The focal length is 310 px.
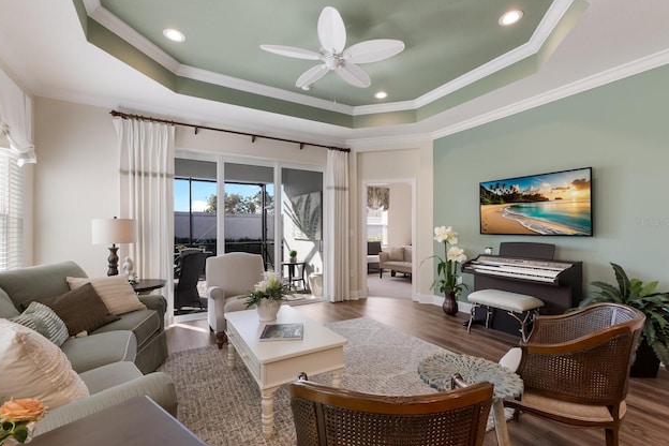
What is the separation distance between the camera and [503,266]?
12.5 ft

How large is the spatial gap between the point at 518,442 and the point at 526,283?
2195mm

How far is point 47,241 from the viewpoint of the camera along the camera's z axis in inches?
141

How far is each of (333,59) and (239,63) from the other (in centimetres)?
150

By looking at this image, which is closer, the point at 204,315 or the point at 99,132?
the point at 99,132

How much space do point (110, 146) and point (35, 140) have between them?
692mm

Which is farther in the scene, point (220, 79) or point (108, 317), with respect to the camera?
point (220, 79)

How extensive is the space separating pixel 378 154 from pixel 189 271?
379 centimetres

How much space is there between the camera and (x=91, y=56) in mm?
2903

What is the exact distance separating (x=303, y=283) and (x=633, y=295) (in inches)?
173

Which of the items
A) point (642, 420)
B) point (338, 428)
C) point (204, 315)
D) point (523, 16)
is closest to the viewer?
point (338, 428)

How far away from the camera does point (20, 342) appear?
1.13 meters

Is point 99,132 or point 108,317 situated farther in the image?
point 99,132

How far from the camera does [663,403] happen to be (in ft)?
7.65

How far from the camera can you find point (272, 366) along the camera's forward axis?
2044 millimetres

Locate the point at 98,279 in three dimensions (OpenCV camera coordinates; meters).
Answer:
(-2.14, 0.51, 2.79)

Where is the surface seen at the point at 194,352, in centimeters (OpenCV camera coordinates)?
(-148, 137, 328)

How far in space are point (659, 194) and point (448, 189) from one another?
8.22ft

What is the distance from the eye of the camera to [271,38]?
3.19 meters

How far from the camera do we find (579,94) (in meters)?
3.50

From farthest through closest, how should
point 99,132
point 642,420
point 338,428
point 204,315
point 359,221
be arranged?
point 359,221 > point 204,315 > point 99,132 > point 642,420 > point 338,428

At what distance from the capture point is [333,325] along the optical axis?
420cm

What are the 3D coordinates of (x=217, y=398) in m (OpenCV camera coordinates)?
(-0.91, 1.36, 2.41)
